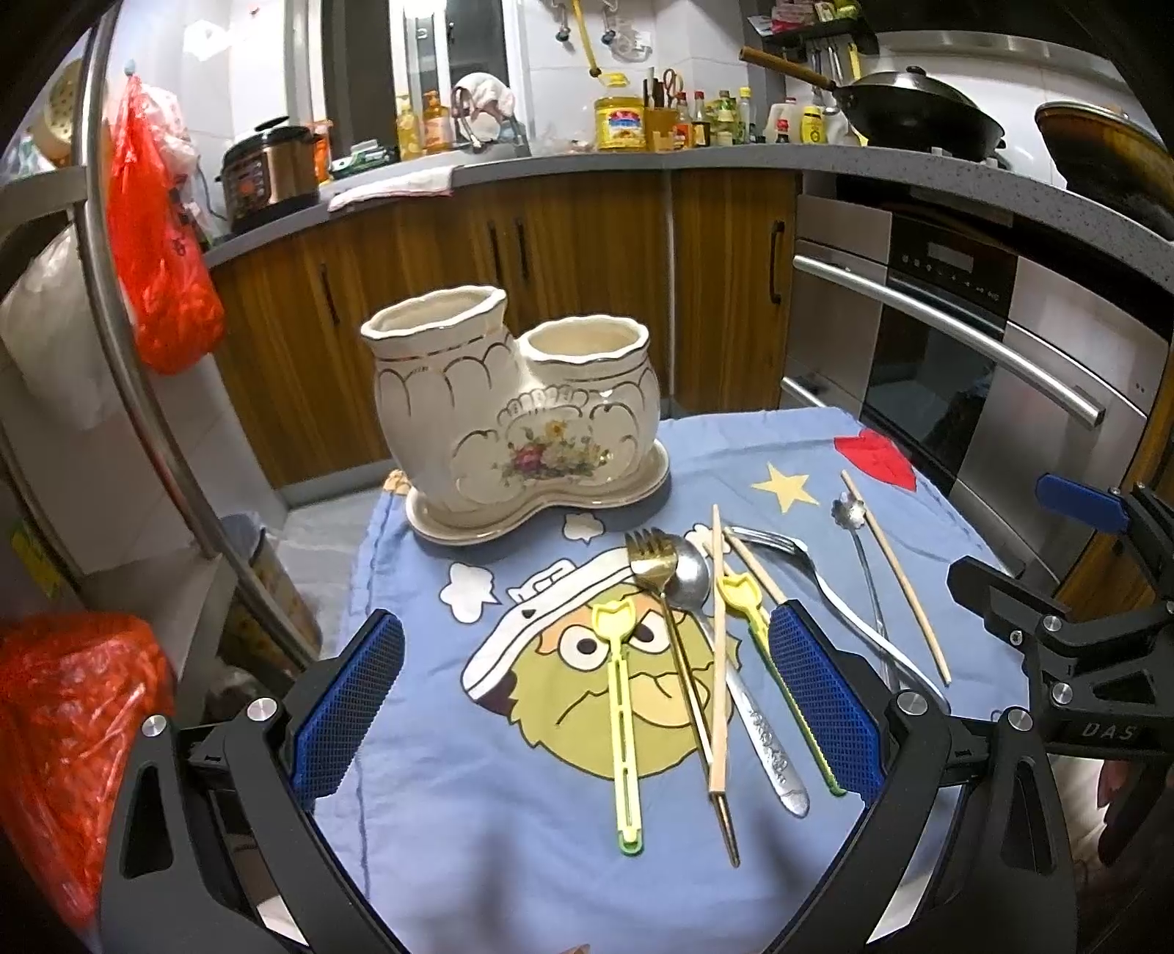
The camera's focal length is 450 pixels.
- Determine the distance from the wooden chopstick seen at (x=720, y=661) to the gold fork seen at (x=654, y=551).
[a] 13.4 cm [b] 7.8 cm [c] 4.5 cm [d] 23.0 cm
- [b]
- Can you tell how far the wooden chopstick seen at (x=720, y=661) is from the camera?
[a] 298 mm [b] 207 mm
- [b]
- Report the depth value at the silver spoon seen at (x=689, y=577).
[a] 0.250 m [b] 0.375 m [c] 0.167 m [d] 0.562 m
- [a]
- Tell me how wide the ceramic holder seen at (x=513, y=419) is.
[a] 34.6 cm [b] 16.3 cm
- [b]
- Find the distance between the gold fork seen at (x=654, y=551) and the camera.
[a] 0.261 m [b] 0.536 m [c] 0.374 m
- [a]
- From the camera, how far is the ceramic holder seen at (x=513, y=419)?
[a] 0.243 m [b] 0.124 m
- [a]
